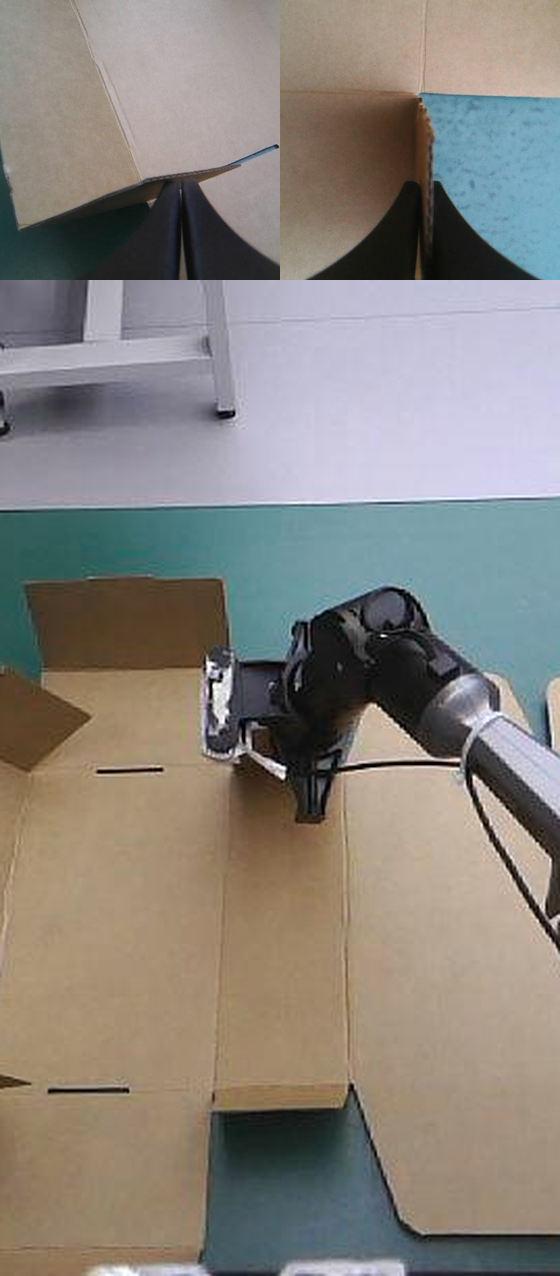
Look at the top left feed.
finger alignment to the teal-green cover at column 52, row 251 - 3.5 inches to the left and 3.4 inches down
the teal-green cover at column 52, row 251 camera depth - 8.2 inches
